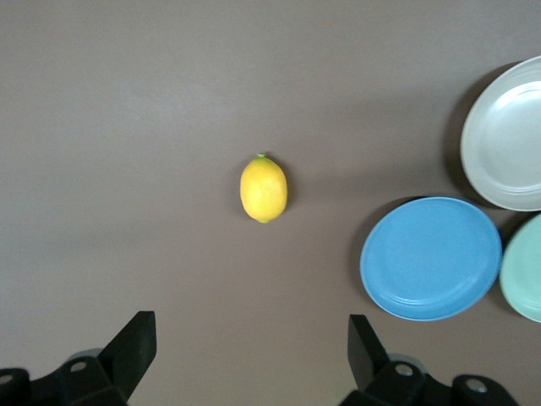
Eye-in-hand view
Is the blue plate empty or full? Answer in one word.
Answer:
Empty
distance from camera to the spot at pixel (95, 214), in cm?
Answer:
50.2
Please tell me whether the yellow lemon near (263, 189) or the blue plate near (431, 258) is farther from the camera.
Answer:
blue plate
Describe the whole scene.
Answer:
A yellow lemon sits on a plain grey-beige surface, with white, blue and mint green plates grouped on the right. The black fingers of a gripper reach in from the bottom edge.
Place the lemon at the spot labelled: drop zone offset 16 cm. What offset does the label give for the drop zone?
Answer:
16 cm
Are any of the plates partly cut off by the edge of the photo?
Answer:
Yes, on the right side.
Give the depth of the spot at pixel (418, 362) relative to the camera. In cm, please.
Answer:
54.9
